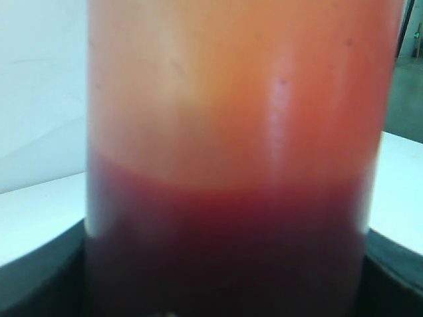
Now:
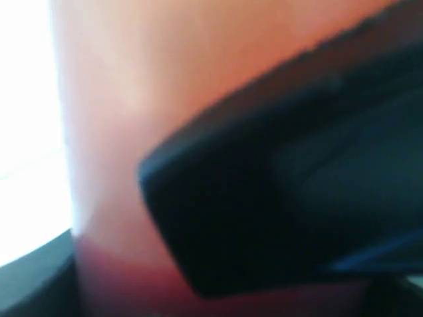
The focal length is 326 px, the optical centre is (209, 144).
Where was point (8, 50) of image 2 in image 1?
[19, 78]
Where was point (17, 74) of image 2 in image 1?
[20, 101]
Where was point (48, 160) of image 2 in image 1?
[21, 188]
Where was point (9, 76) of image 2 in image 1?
[12, 102]
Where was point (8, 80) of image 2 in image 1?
[10, 105]
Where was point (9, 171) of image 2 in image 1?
out of view
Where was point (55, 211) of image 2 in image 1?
[16, 246]
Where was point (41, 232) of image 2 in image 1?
out of view
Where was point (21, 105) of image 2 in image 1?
[13, 131]
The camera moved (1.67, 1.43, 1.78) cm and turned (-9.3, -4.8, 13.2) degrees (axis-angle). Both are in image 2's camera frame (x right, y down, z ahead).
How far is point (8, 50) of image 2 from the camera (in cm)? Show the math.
Match in image 1: (19, 78)
Lens distortion: small
With the camera's turn undone = (19, 78) rotated by (9.3, 4.8, -13.2) degrees = (32, 68)
Shift in x = 32 - 8 = 24 px
Pixels from centre = 32 - 209 = -177 px
Depth = (focal length * move right - pixels from centre * move ahead) / shift = (326 * 1.67 - (-177) * 1.78) / 24 = (544.42 - (-315.06)) / 24 = 859.48 / 24 = 35.8 cm
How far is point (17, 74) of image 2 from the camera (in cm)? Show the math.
Match in image 1: (20, 101)
Lens distortion: small
With the camera's turn undone = (20, 101) rotated by (9.3, 4.8, -13.2) degrees = (40, 90)
Shift in x = 40 - 17 = 23 px
Pixels from centre = 40 - 209 = -169 px
Depth = (focal length * move right - pixels from centre * move ahead) / shift = (326 * 1.67 - (-169) * 1.78) / 23 = (544.42 - (-300.82)) / 23 = 845.24 / 23 = 36.7 cm
